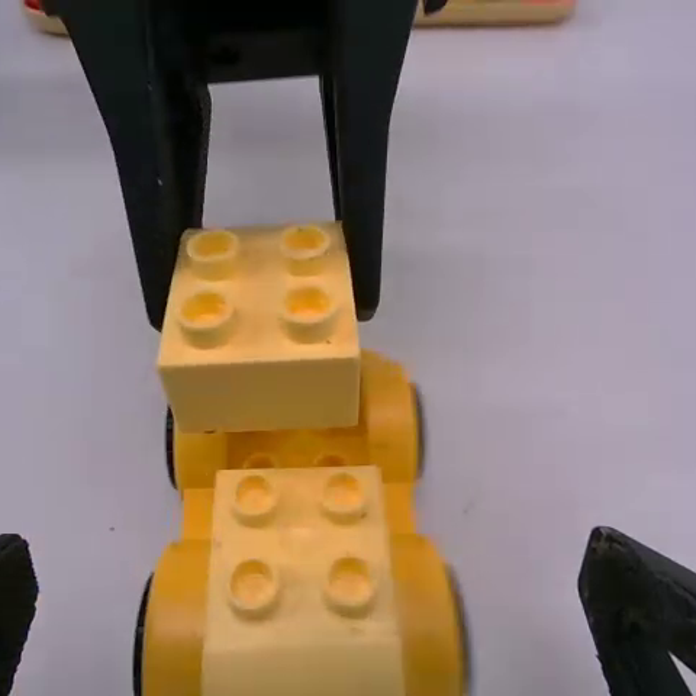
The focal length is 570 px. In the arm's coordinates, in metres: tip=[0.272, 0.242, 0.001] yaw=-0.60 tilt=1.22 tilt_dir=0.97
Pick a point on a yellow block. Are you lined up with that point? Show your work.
Yellow block: at (260, 393)
Spot straight below the gripper: (306, 569)
Gap right in the image ≈ -0.008 m
Gap up in the image ≈ 0.020 m
Image right, in the arm's axes = (cos(yaw), sin(yaw)) = (cos(-0.60), sin(-0.60)) = (0.825, -0.565)
Image up, in the arm's axes = (-sin(yaw), cos(yaw)) = (0.565, 0.825)
Move = gap right × image right + gap up × image up = -0.008 × (0.825, -0.565) + 0.020 × (0.565, 0.825) = (0.005, 0.021) m
New position = tip + move = (0.272, 0.242) + (0.005, 0.021) = (0.277, 0.263) m
Distance to move = √(0.005² + 0.021²) = 0.022 m
Lined up (within 0.02 m)? 0.022 ≥ 0.02, so no
